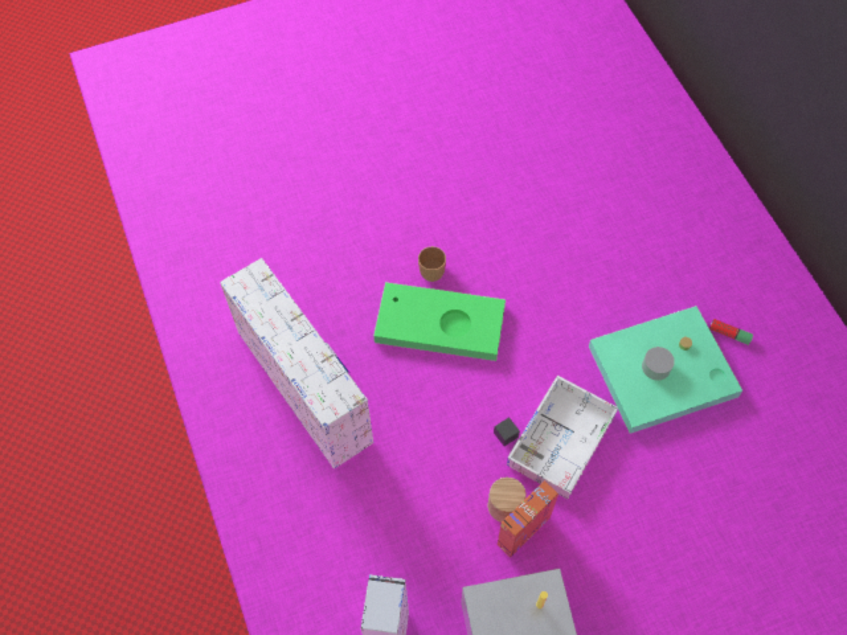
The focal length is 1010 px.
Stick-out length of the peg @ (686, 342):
0.008 meters
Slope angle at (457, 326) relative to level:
0°
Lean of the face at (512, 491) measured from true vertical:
90°
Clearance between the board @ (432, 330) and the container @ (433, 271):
0.018 meters
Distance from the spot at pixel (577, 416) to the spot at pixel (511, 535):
0.199 meters
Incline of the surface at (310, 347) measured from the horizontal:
0°
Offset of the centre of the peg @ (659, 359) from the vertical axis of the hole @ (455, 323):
0.244 meters
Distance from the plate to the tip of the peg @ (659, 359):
0.020 meters
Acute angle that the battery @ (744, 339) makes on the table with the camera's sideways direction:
26°
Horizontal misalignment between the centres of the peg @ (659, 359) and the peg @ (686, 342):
0.047 meters
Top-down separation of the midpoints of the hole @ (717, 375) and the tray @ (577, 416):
0.199 meters
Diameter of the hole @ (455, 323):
0.038 meters
